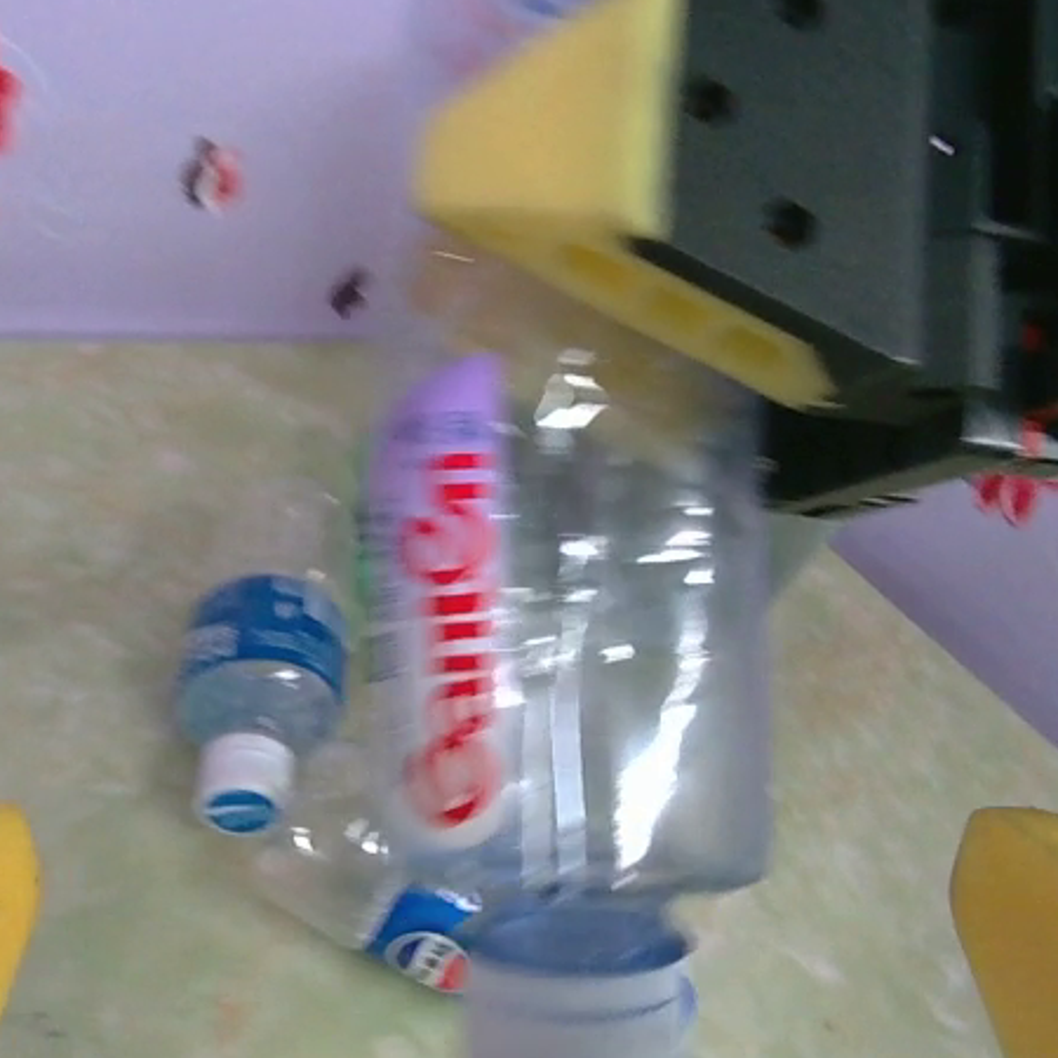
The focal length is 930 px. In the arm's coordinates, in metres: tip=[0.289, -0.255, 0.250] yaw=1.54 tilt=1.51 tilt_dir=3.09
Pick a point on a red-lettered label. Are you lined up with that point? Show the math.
Red-lettered label: at (452, 626)
Going straight down, the gripper lands: below the picture
Error right in the picture ≈ -0.006 m
Error up in the picture ≈ 0.025 m
Picture right, in the arm's axes = (cos(yaw), sin(yaw)) = (cos(1.54), sin(1.54)) = (0.031, 1.000)
Picture up, in the arm's axes = (-sin(yaw), cos(yaw)) = (-1.000, 0.031)
Move = error right × picture right + error up × picture up = -0.006 × (0.031, 1.000) + 0.025 × (-1.000, 0.031) = (-0.025, -0.005) m
Target = tip + move = (0.289, -0.255) + (-0.025, -0.005) = (0.264, -0.260) m
Distance to move = √((-0.025)² + (-0.005)²) = 0.025 m
Lined up (within 0.02 m)? 0.025 ≥ 0.02, so no
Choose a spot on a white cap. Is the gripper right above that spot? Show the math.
White cap: at (245, 769)
Going straight down, the gripper lands: below the picture
Error right in the picture ≈ -0.018 m
Error up in the picture ≈ 0.148 m
Picture right, in the arm's axes = (cos(yaw), sin(yaw)) = (cos(1.54), sin(1.54)) = (0.031, 1.000)
Picture up, in the arm's axes = (-sin(yaw), cos(yaw)) = (-1.000, 0.031)
Move = error right × picture right + error up × picture up = -0.018 × (0.031, 1.000) + 0.148 × (-1.000, 0.031) = (-0.149, -0.013) m
Target = tip + move = (0.289, -0.255) + (-0.149, -0.013) = (0.140, -0.268) m
Distance to move = √((-0.149)² + (-0.013)²) = 0.150 m
Lined up (within 0.02 m)? 0.150 ≥ 0.02, so no
